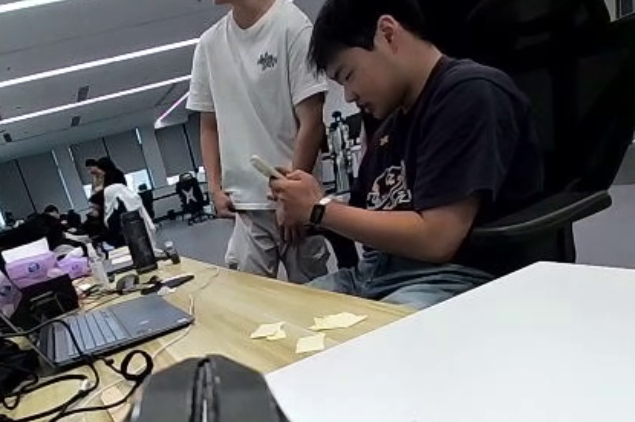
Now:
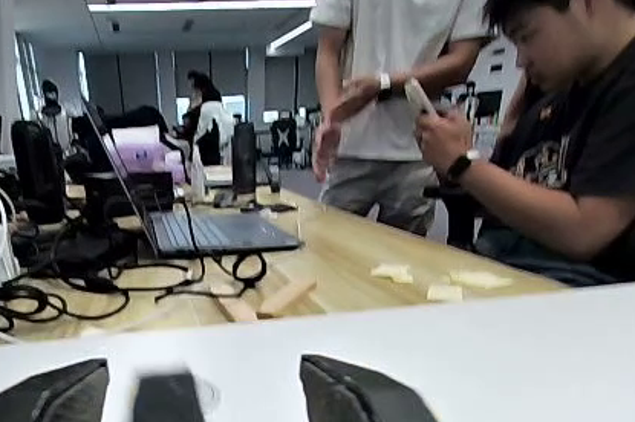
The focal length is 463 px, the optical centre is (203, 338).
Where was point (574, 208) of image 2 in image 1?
[421, 223]
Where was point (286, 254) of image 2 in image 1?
[179, 334]
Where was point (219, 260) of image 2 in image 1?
[111, 361]
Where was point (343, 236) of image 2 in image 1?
[230, 301]
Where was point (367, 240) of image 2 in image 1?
[251, 300]
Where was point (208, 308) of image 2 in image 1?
[100, 419]
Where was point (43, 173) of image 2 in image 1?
out of view
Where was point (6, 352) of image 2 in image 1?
out of view
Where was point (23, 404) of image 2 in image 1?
on the gripper
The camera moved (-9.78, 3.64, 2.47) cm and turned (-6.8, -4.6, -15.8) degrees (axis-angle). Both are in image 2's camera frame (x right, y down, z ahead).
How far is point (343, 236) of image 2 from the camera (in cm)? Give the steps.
Match in image 1: (230, 301)
Lens distortion: small
Corrected for the turn = (230, 301) rotated by (6.8, 4.6, 15.8) degrees = (285, 259)
Shift in x = 285 - 343 = -58 px
Pixels from centre = 285 - 203 = 82 px
Depth = (focal length * move right - pixels from centre * move ahead) / shift = (463 * (-9.78) - 82 * 2.47) / (-58) = (-4528.14 - 202.54) / (-58) = -4730.68 / (-58) = 81.6 cm
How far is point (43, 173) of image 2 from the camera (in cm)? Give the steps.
Match in image 1: out of view, so can't triangulate
Estimated depth ≈ 106.4 cm
